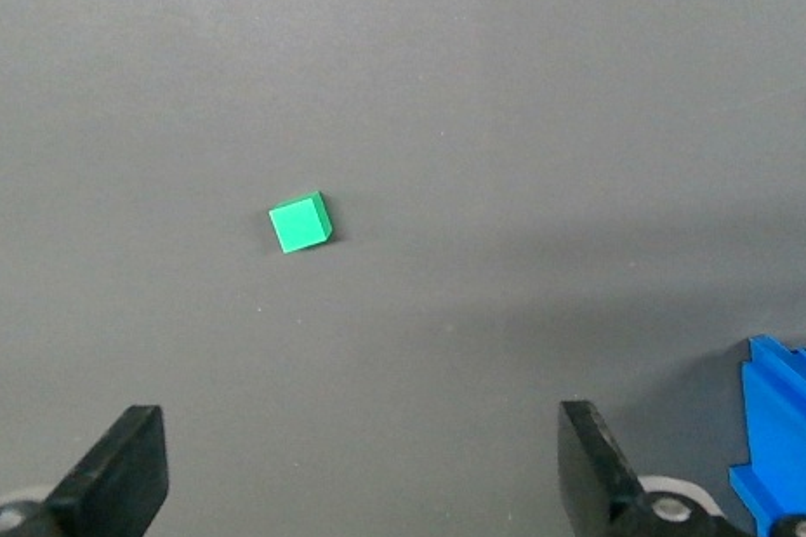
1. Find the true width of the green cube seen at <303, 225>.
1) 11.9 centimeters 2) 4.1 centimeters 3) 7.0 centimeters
2
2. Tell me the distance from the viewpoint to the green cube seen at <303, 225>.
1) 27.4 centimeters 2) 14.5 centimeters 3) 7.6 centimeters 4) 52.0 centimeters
4
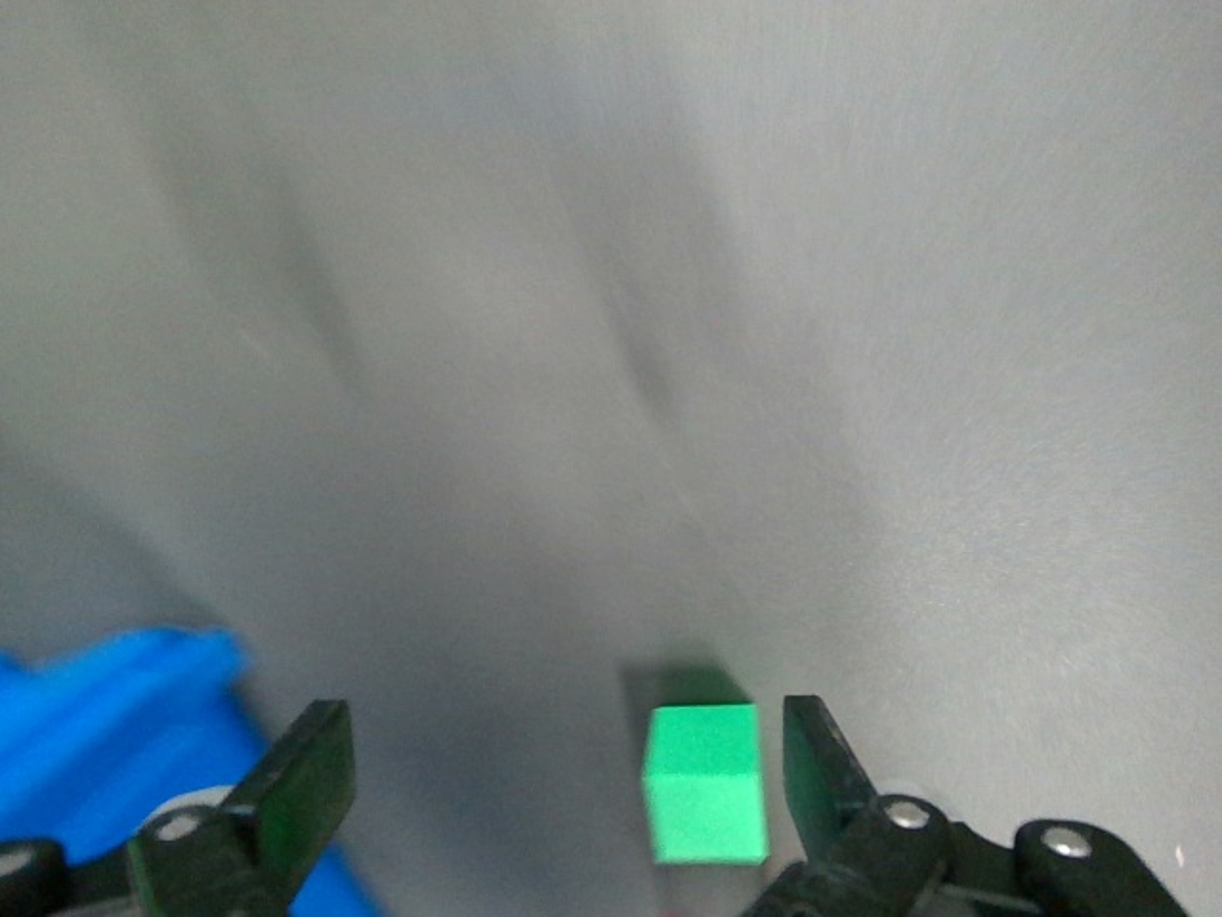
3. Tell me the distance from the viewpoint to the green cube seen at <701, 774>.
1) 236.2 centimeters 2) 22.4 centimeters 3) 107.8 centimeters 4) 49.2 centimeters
2
